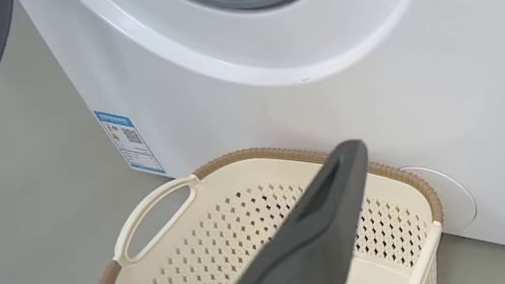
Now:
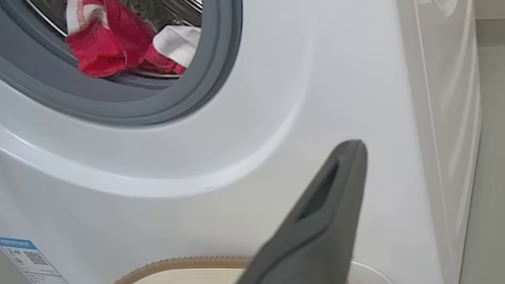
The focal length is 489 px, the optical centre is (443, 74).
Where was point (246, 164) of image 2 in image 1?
[345, 58]
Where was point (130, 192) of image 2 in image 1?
[228, 76]
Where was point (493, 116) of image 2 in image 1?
out of view
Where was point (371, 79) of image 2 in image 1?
out of view
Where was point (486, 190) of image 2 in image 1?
out of view
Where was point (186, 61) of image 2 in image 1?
out of view
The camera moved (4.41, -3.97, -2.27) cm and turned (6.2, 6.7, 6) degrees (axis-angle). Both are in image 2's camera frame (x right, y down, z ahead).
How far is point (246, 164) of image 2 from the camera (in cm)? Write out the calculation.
Same point in image 1: (345, 58)
Lens distortion: small
Corrected for the turn = (345, 58) rotated by (-6.2, -6.7, -6) degrees = (285, 125)
Shift in x = 285 - 246 = 39 px
Pixels from centre = 285 - 443 = -158 px
Depth = (focal length * move right - pixels from centre * move ahead) / shift = (489 * 4.41 - (-158) * (-2.27)) / 39 = (2156.49 - 358.66) / 39 = 1797.83 / 39 = 46.1 cm
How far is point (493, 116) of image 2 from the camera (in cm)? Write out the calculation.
Same point in image 1: out of view, so can't triangulate
Estimated depth ≈ 91.5 cm
